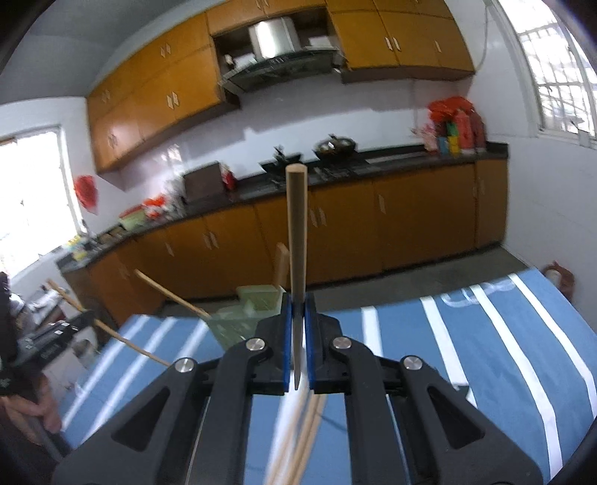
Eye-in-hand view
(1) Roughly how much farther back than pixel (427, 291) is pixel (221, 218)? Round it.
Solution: 0.2 meters
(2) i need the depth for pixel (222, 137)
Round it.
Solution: 1.8 meters
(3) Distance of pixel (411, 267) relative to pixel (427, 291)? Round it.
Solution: 0.3 meters
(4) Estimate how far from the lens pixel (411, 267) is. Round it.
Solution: 1.6 meters
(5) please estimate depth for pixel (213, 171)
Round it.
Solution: 1.9 meters
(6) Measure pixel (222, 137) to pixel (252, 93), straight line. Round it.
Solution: 0.5 meters
